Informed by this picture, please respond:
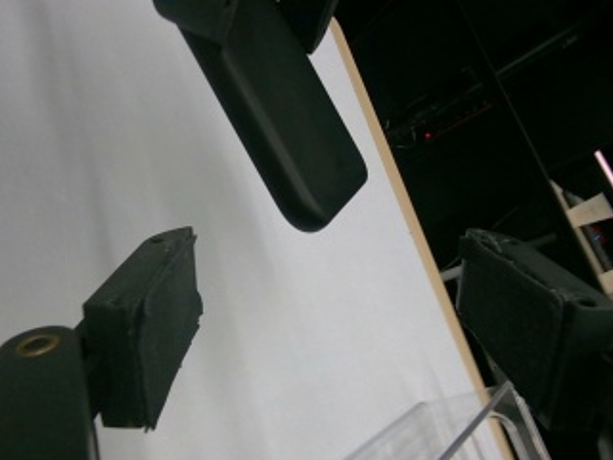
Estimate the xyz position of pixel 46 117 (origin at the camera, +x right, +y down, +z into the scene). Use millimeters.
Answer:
(-122, -53, 191)

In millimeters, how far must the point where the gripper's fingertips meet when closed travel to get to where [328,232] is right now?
230

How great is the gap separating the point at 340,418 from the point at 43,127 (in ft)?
0.760

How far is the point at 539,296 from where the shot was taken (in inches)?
2.93

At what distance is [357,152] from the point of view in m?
0.177

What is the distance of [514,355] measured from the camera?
0.271 ft

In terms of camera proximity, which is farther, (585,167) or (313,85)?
(585,167)

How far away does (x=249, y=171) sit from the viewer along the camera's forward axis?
0.295 meters

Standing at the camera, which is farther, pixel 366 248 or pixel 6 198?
pixel 366 248

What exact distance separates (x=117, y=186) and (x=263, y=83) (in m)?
0.114

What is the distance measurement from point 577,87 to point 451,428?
1683 millimetres

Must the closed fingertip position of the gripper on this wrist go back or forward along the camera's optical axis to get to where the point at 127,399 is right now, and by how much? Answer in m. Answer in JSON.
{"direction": "back", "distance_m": 0.045}

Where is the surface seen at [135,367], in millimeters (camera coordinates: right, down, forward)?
(-28, 22, 66)

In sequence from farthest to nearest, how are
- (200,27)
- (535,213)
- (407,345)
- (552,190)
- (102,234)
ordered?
(535,213) → (552,190) → (407,345) → (102,234) → (200,27)

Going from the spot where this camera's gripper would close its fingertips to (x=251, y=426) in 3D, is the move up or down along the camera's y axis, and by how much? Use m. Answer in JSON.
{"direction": "down", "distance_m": 0.091}

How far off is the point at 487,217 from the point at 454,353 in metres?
1.510

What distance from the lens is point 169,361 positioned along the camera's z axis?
0.265 feet

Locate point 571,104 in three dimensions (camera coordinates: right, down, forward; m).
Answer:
(0.975, -0.462, 1.550)

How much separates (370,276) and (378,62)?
1.471 meters

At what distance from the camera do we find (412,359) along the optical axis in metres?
0.363

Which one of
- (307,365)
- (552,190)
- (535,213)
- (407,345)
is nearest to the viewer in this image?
(307,365)

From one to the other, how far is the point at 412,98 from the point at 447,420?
1.466 metres

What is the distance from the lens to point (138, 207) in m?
0.210

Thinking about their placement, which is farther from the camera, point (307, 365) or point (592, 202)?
point (592, 202)

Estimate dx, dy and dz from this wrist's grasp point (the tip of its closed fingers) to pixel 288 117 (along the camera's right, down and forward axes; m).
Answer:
(-0.011, -0.045, 0.022)

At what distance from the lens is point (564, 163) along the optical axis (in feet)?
4.794

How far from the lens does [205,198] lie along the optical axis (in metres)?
0.250
